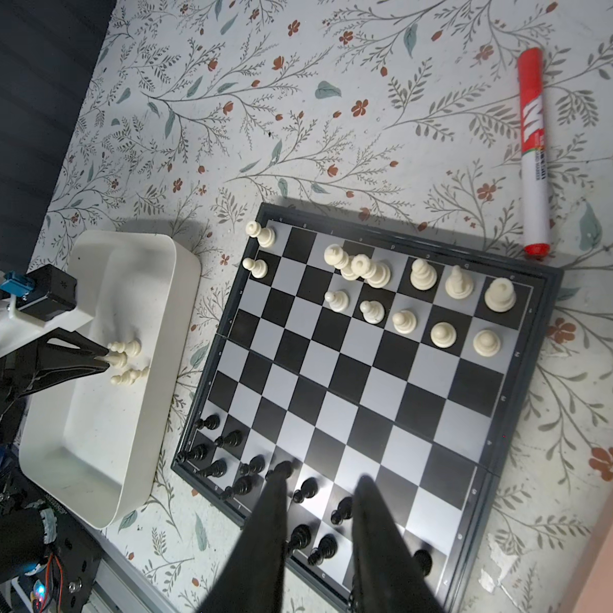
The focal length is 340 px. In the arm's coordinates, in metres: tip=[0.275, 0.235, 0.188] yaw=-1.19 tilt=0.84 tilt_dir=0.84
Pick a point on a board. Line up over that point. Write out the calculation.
Board: at (343, 397)
Going straight down, the gripper lands at: (421, 436)
Gap right in the image ~ -0.056 m
Gap up in the image ~ 0.025 m
Image right, in the arm's axes = (cos(yaw), sin(yaw)) = (cos(-1.19), sin(-1.19)) = (0.372, -0.928)
Image up, in the arm's axes = (-sin(yaw), cos(yaw)) = (0.928, 0.372)
Move = gap right * image right + gap up * image up = -0.056 * (0.372, -0.928) + 0.025 * (0.928, 0.372) = (0.002, 0.061) m
New position = tip + move = (0.275, 0.235) + (0.002, 0.061) = (0.277, 0.296) m
Distance to move = sqrt(0.002**2 + 0.061**2) = 0.061 m
Already lined up (within 0.02 m)? 0.061 >= 0.02, so no
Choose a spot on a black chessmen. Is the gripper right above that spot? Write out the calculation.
Black chessmen: at (326, 550)
Going straight down, the gripper lands at: (421, 436)
Gap right in the image ~ -0.069 m
Gap up in the image ~ -0.070 m
Image right, in the arm's axes = (cos(yaw), sin(yaw)) = (cos(-1.19), sin(-1.19)) = (0.372, -0.928)
Image up, in the arm's axes = (-sin(yaw), cos(yaw)) = (0.928, 0.372)
Move = gap right * image right + gap up * image up = -0.069 * (0.372, -0.928) + (-0.070) * (0.928, 0.372) = (-0.091, 0.038) m
New position = tip + move = (0.275, 0.235) + (-0.091, 0.038) = (0.184, 0.273) m
Distance to move = sqrt((-0.091)**2 + 0.038**2) = 0.099 m
Lined up (within 0.02 m)? 0.099 >= 0.02, so no
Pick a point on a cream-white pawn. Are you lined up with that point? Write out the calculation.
Cream-white pawn: at (442, 333)
Going straight down, the gripper lands at: (421, 436)
Gap right in the image ~ 0.020 m
Gap up in the image ~ 0.062 m
Image right, in the arm's axes = (cos(yaw), sin(yaw)) = (cos(-1.19), sin(-1.19)) = (0.372, -0.928)
Image up, in the arm's axes = (-sin(yaw), cos(yaw)) = (0.928, 0.372)
Move = gap right * image right + gap up * image up = 0.020 * (0.372, -0.928) + 0.062 * (0.928, 0.372) = (0.065, 0.005) m
New position = tip + move = (0.275, 0.235) + (0.065, 0.005) = (0.340, 0.240) m
Distance to move = sqrt(0.065**2 + 0.005**2) = 0.065 m
Lined up (within 0.02 m)? 0.065 >= 0.02, so no
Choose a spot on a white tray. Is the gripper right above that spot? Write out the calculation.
White tray: at (94, 424)
Going straight down, the gripper lands at: (421, 436)
Gap right in the image ~ -0.381 m
Gap up in the image ~ -0.002 m
Image right, in the arm's axes = (cos(yaw), sin(yaw)) = (cos(-1.19), sin(-1.19)) = (0.372, -0.928)
Image up, in the arm's axes = (-sin(yaw), cos(yaw)) = (0.928, 0.372)
Move = gap right * image right + gap up * image up = -0.381 * (0.372, -0.928) + (-0.002) * (0.928, 0.372) = (-0.144, 0.353) m
New position = tip + move = (0.275, 0.235) + (-0.144, 0.353) = (0.131, 0.588) m
Distance to move = sqrt((-0.144)**2 + 0.353**2) = 0.381 m
Lined up (within 0.02 m)? 0.381 >= 0.02, so no
